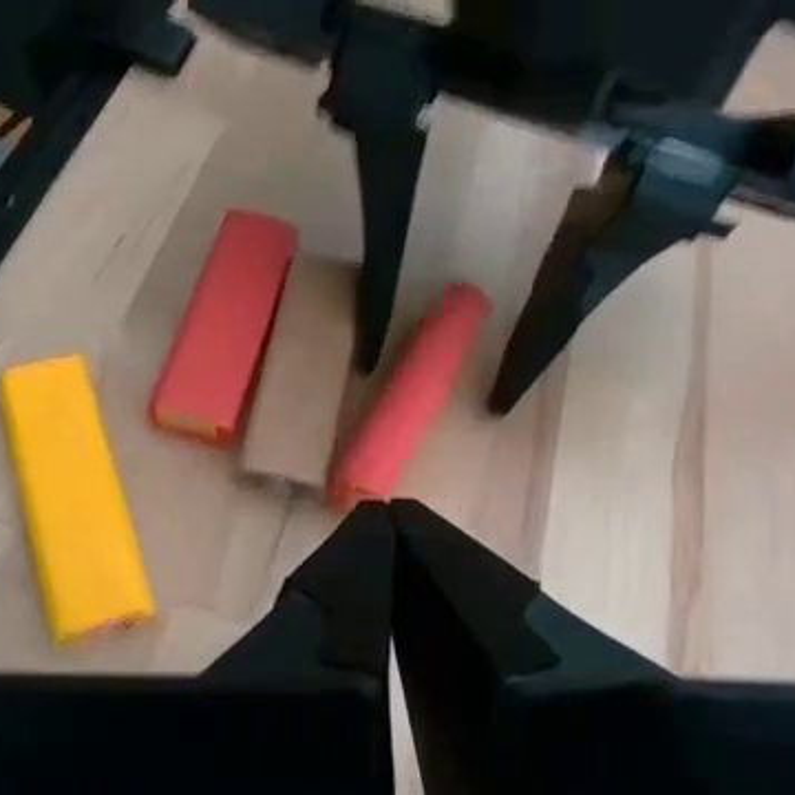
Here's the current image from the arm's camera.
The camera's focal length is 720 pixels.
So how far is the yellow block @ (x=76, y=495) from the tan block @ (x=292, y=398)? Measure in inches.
roughly 2.5 in
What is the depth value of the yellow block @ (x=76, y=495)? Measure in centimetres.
roughly 17.7 cm
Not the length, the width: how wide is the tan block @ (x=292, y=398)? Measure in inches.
roughly 1.0 in
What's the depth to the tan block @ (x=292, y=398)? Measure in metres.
roughly 0.201 m
